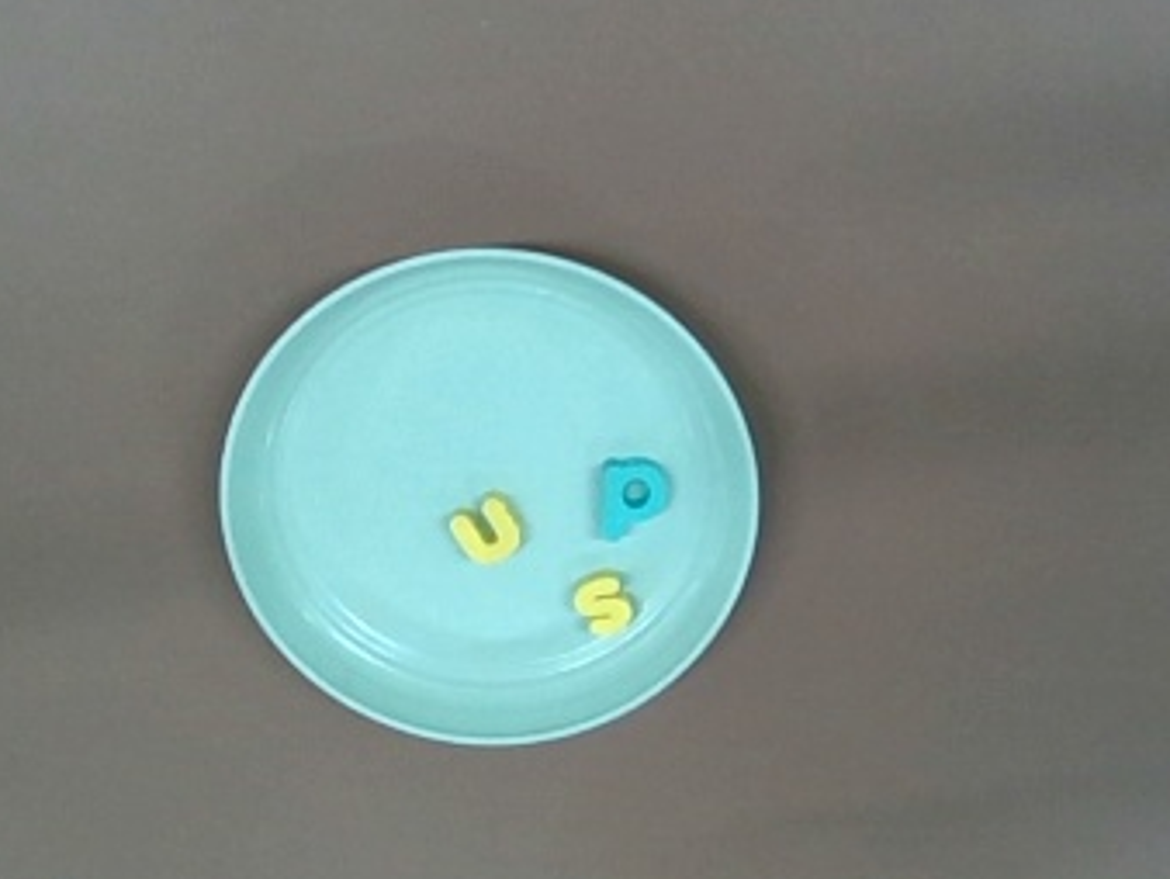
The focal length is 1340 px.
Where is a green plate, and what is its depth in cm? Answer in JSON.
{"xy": [365, 503], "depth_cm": 51.4}
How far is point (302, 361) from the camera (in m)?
0.484
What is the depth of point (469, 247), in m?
0.484
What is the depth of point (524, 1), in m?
0.454
